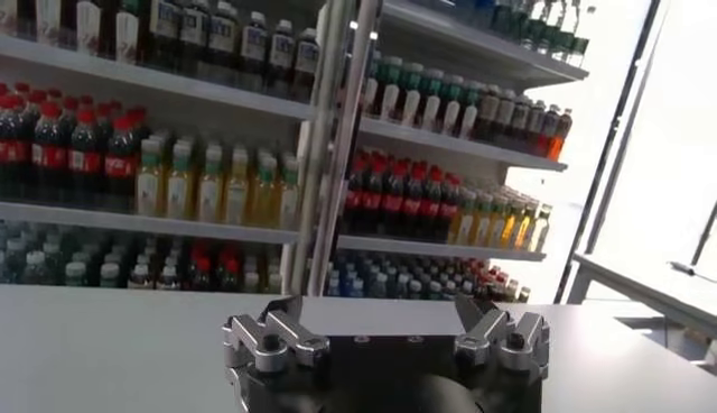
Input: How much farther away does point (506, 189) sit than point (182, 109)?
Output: 0.34m
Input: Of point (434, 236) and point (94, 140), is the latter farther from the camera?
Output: No
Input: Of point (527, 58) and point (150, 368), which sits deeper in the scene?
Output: Point (527, 58)
